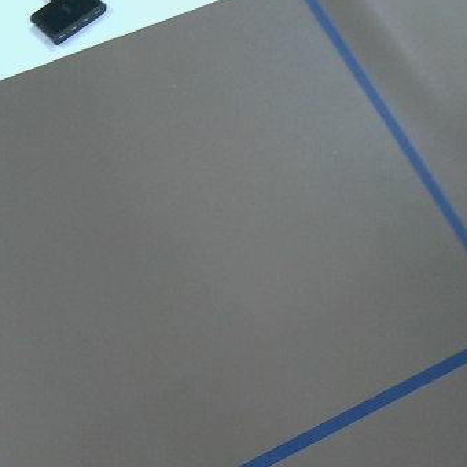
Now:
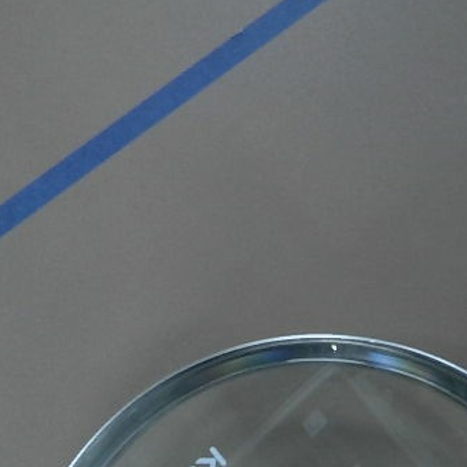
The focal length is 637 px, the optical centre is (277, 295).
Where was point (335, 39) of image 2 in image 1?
[420, 408]
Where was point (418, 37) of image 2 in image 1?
[460, 417]
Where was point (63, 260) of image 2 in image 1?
out of view
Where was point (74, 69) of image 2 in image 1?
[291, 395]
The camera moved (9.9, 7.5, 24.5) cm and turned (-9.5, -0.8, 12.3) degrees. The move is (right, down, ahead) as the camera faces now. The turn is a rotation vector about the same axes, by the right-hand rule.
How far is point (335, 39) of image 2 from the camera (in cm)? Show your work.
Same point in image 1: (420, 408)
Lens distortion: small
Corrected for the turn = (420, 408) rotated by (9.5, 0.8, -12.3) degrees = (437, 269)
Shift in y = 269 − 39 = 230 px
Pixels from centre = 269 − 295 = -26 px
Depth = (focal length × move down − pixels from centre × move ahead) ÷ shift = (637 × 7.5 − (-26) × 24.5) ÷ 230 = (4777.5 − (-637)) ÷ 230 = 5414.5 ÷ 230 = 23.5 cm
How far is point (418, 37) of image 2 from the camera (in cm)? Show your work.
Same point in image 1: (460, 417)
Lens distortion: small
Corrected for the turn = (460, 417) rotated by (9.5, 0.8, -12.3) degrees = (478, 269)
Shift in y = 269 − 37 = 232 px
Pixels from centre = 269 − 295 = -26 px
Depth = (focal length × move down − pixels from centre × move ahead) ÷ shift = (637 × 7.5 − (-26) × 24.5) ÷ 232 = (4777.5 − (-637)) ÷ 232 = 5414.5 ÷ 232 = 23.3 cm
